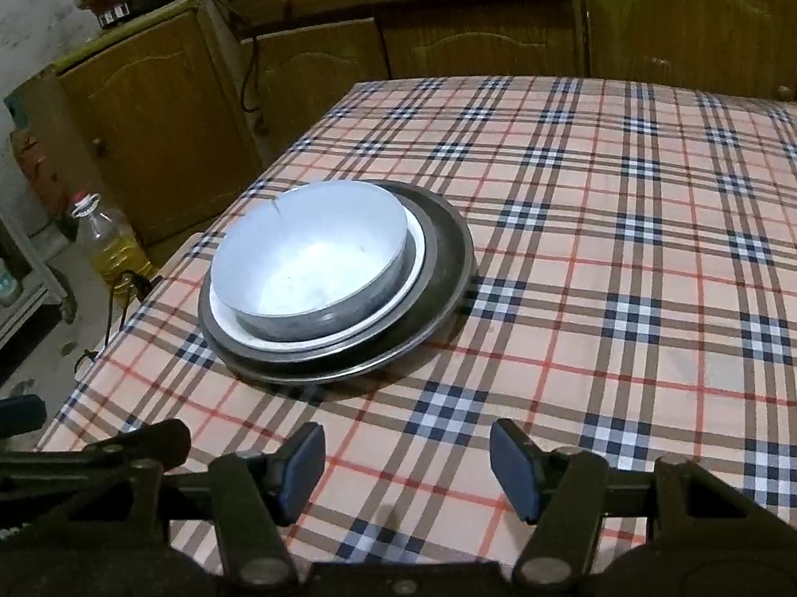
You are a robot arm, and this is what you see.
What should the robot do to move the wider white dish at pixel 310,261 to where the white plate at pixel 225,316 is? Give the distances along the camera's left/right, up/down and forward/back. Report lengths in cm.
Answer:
5.6 centimetres to the left / 3.7 centimetres down / 1.8 centimetres back
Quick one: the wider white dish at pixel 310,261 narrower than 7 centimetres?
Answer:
no
